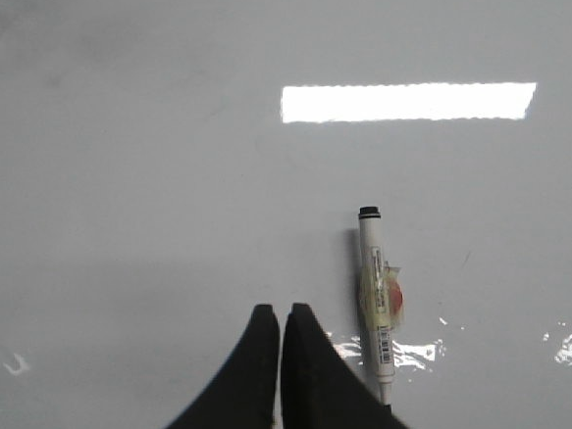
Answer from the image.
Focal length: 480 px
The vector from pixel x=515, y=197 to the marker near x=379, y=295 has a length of 5.4 inches.
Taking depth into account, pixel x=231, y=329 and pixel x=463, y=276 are 6.7 inches apart.
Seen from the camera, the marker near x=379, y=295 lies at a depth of 12.8 inches.
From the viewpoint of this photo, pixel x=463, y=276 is 14.0 inches away.
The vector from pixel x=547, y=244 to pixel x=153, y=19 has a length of 13.7 inches.
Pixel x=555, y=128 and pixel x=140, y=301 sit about 13.4 inches from each other.
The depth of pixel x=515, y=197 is 14.5 inches.
